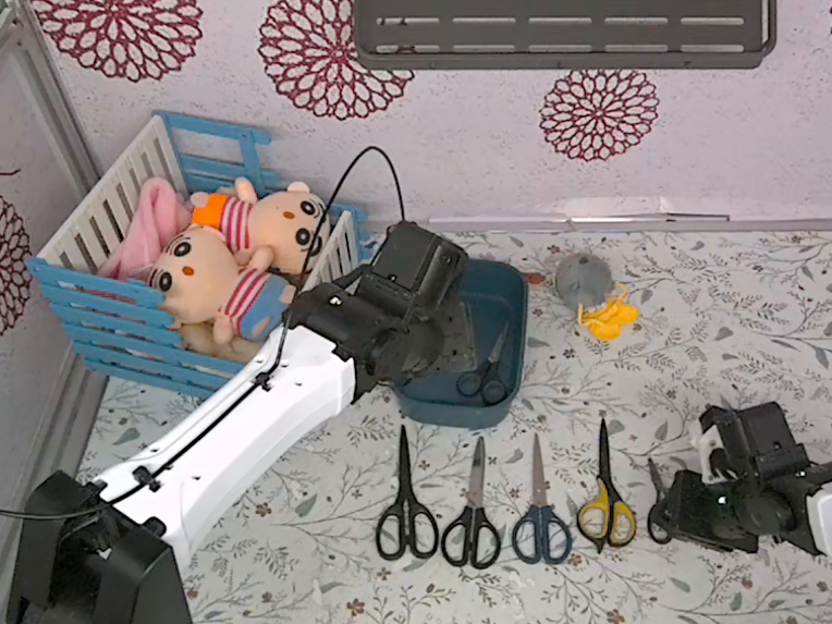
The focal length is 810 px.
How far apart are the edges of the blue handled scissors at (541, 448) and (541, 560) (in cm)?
13.6
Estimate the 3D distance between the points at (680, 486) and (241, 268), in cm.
58.0
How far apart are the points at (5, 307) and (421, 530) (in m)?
0.583
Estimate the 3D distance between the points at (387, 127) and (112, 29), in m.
0.375
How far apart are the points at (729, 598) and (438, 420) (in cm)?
39.0
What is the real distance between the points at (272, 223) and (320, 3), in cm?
28.5
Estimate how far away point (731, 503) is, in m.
0.790
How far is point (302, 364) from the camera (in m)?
0.556
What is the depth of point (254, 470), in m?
0.527
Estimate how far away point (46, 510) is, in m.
0.455
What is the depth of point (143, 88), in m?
1.096
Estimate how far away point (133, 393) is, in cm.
105.5
